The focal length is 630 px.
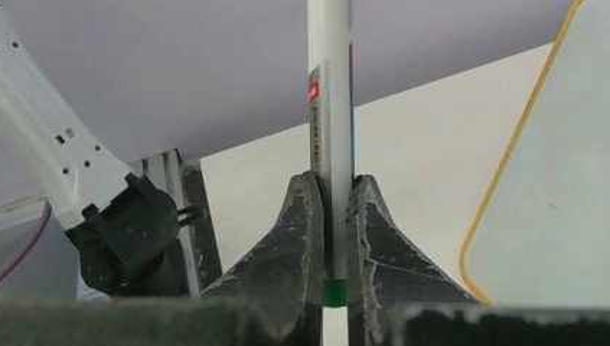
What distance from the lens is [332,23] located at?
0.135 metres

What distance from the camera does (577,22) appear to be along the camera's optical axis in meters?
0.478

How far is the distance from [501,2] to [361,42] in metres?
0.233

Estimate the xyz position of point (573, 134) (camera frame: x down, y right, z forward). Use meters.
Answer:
(-0.029, 0.209, 0.470)

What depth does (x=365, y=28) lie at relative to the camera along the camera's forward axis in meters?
0.891

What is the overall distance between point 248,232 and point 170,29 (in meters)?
0.308

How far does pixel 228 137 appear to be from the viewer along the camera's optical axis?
92.6 centimetres

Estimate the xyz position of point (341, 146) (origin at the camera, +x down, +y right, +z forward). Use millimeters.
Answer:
(-6, 8, 140)

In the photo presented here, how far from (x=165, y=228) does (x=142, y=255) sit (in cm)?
3.3

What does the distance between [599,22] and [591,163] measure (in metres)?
0.110

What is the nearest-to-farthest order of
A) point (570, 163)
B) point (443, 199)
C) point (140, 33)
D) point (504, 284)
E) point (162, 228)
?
1. point (570, 163)
2. point (504, 284)
3. point (162, 228)
4. point (443, 199)
5. point (140, 33)

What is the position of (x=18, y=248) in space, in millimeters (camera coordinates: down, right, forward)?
(91, -350, 798)

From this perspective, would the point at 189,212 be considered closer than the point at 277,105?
Yes

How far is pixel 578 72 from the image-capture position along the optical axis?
0.472 meters

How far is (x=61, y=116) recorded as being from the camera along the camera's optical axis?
53.6 centimetres

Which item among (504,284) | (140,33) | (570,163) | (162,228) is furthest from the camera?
(140,33)

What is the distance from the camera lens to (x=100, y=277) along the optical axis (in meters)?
0.562

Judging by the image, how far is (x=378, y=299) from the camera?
0.078 m

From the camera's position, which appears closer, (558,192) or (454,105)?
(558,192)

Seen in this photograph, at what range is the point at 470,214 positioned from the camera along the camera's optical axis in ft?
2.139

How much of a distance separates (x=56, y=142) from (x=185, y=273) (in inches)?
8.50

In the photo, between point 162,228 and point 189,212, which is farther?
point 189,212

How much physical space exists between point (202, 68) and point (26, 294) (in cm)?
35.2
